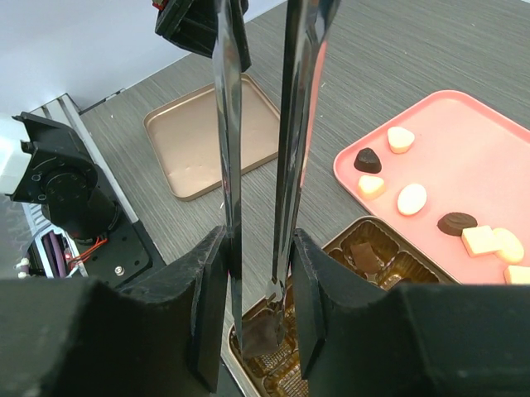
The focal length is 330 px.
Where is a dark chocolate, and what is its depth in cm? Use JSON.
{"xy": [367, 160], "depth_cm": 39.2}
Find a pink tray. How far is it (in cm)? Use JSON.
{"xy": [468, 155], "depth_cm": 39.0}
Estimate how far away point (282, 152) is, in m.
0.10
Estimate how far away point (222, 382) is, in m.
0.30
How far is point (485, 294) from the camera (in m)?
0.03
